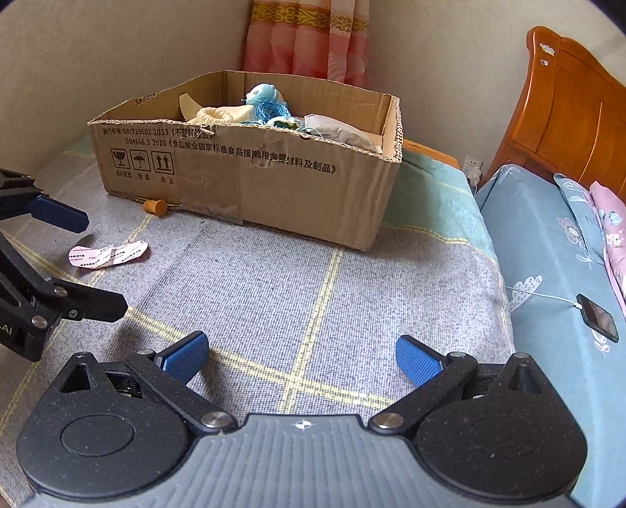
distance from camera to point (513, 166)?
About 78.4 cm.

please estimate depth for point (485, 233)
About 25.8 cm.

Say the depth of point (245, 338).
About 15.8 cm.

